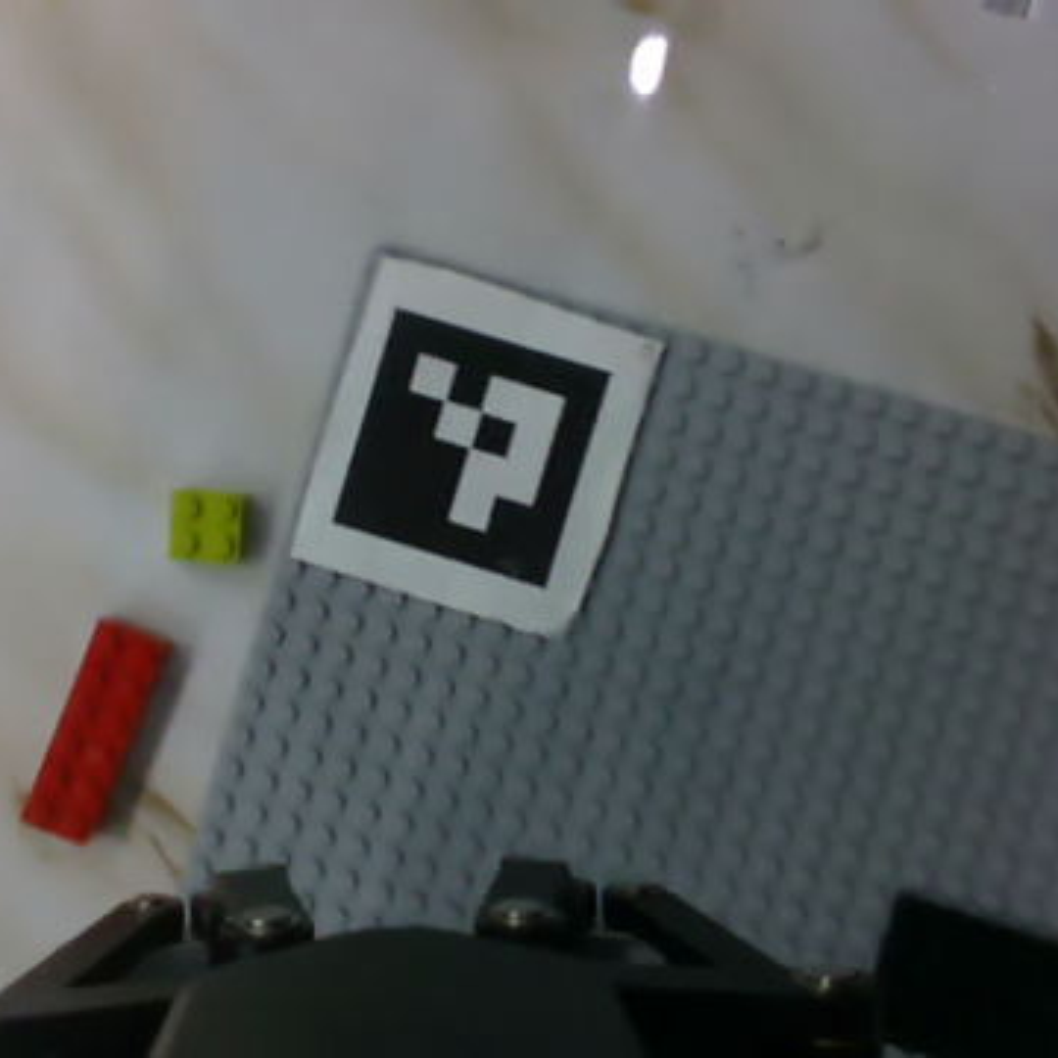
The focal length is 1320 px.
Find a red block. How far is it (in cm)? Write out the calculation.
Location: (98, 724)
Opposite edges: (55, 832), (135, 630)
Apparent size = sqrt((135 - 55)^2 + (832 - 630)^2) = 217 px
Real size: about 4.8 cm
Distance from the camera = focal length * real size / apparent size = 1320 * 4.8 / 217 = 29.2 cm
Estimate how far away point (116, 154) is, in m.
0.30
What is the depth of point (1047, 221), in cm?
29.1
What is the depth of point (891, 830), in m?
0.29
